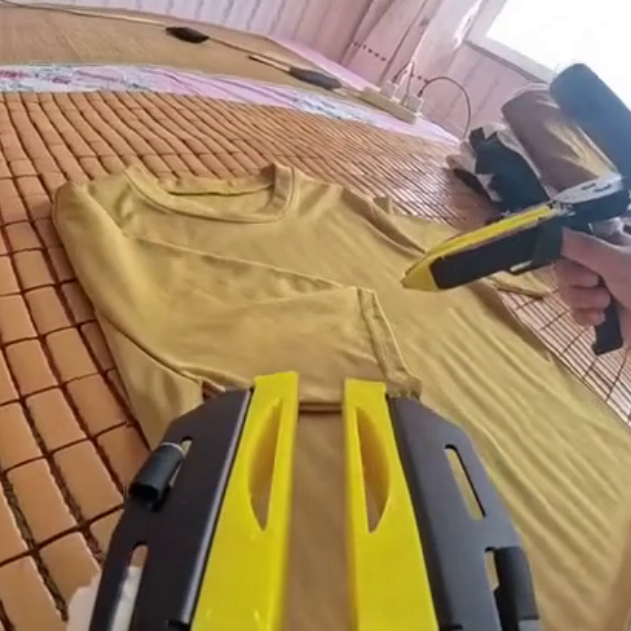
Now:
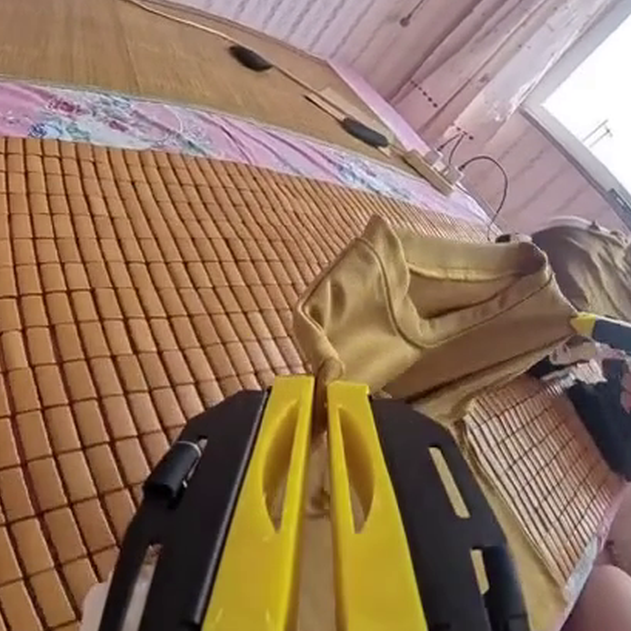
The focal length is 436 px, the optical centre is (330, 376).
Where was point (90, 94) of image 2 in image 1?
[31, 66]
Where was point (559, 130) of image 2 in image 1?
[511, 54]
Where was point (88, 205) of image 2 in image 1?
[35, 128]
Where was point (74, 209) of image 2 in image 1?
[21, 130]
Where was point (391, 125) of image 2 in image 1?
[341, 74]
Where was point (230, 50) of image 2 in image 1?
[167, 31]
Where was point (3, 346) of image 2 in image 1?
out of view
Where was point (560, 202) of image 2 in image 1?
hidden
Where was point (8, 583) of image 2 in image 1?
out of view
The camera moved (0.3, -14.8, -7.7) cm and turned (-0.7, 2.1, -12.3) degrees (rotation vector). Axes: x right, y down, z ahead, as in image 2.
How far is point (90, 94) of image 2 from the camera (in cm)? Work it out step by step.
Match in image 1: (31, 66)
Lens distortion: too large to triangulate
Estimated depth ≈ 54.2 cm
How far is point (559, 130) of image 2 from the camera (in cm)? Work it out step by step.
Match in image 1: (511, 54)
Lens distortion: too large to triangulate
Estimated depth ≈ 158.2 cm
